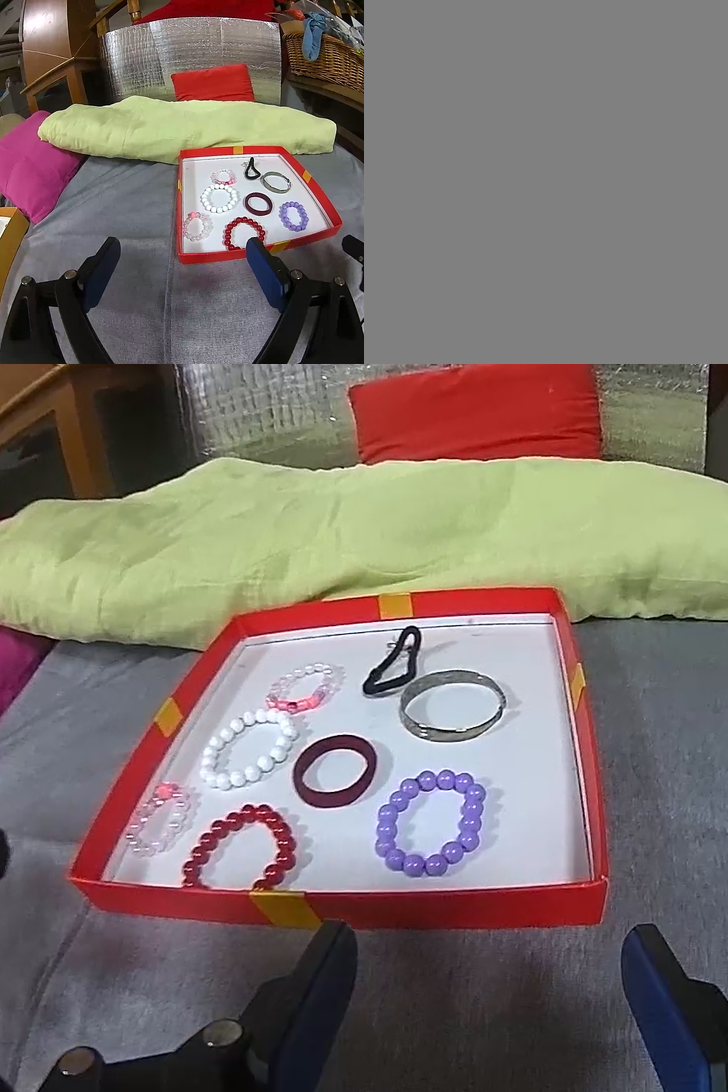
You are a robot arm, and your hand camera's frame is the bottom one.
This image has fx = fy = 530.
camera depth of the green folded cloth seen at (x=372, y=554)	0.41 m
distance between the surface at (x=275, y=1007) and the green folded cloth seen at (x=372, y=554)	0.38 m
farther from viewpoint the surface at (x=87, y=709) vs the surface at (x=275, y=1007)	the surface at (x=87, y=709)
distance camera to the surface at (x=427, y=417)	0.78 m
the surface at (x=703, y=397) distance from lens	0.64 m
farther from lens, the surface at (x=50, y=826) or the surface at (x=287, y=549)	the surface at (x=287, y=549)
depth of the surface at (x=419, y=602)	0.40 m
